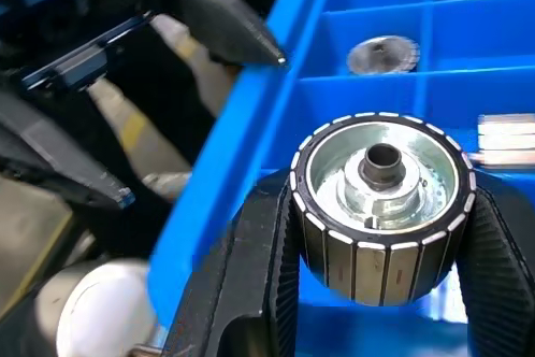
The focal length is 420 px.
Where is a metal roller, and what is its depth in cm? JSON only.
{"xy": [384, 185], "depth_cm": 8.0}
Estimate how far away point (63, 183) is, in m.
0.12
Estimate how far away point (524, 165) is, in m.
0.14
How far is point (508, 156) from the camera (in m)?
0.15
